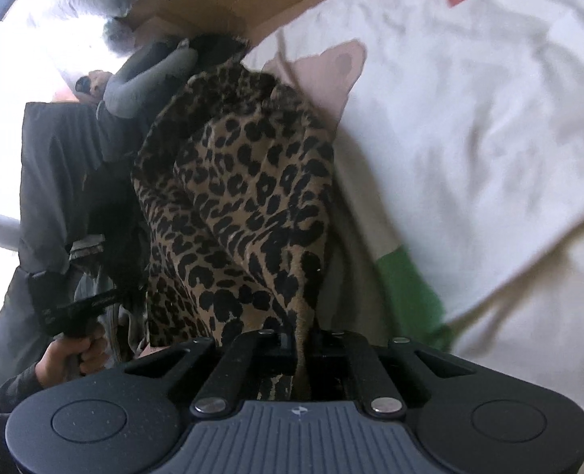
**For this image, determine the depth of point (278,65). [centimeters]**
34.1 cm

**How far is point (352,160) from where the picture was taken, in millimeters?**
217 mm

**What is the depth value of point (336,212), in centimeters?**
21.0 cm

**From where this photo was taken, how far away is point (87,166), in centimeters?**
63.3 cm

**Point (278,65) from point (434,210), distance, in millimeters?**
293 mm

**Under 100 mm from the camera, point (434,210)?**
no

